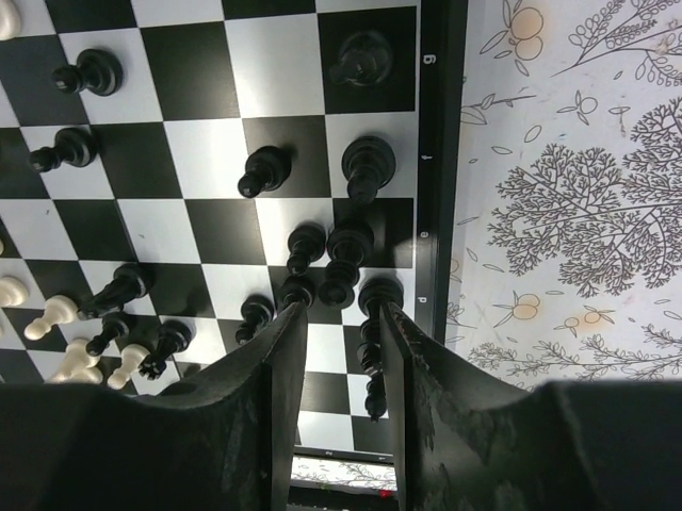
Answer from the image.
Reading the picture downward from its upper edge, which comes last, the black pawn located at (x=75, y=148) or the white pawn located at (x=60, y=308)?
the white pawn
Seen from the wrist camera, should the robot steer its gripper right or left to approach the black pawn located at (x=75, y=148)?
left
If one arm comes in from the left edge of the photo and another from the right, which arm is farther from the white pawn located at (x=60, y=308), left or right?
right
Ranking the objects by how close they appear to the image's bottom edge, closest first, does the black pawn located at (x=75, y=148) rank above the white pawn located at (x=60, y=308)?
no
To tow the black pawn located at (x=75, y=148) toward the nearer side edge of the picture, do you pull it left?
yes
